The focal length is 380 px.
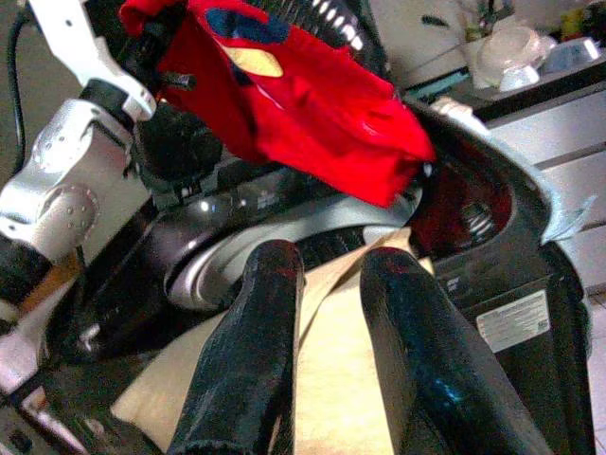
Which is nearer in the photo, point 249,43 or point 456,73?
point 249,43

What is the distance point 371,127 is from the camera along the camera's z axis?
1.356 feet

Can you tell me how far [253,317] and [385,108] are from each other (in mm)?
382

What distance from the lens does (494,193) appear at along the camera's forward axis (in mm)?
368

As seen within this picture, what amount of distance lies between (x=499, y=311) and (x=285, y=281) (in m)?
0.315

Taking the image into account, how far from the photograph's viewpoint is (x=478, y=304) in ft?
1.075

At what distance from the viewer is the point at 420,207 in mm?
493

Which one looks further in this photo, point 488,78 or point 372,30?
point 488,78

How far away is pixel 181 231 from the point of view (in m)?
0.712

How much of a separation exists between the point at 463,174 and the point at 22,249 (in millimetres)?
423

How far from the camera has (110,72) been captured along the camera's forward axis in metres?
0.278

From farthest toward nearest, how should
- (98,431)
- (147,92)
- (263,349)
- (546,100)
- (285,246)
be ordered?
(546,100) > (98,431) > (147,92) > (285,246) > (263,349)

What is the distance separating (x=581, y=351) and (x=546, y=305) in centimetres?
8.3

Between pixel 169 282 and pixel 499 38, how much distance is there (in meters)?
1.002

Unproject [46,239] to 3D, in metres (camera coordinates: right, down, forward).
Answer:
(-0.172, 0.011, 0.257)

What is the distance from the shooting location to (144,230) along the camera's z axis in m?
0.681

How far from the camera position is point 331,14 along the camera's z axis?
0.566 m

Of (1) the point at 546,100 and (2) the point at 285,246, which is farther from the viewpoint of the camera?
(1) the point at 546,100

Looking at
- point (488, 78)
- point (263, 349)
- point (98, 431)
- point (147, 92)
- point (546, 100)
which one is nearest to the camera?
point (263, 349)

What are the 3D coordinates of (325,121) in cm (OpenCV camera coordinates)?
(2.5, -10.9, 41.4)

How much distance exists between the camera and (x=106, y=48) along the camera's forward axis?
273mm

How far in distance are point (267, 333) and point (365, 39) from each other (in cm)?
60.8

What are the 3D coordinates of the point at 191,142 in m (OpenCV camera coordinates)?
(-0.198, -0.143, 0.685)
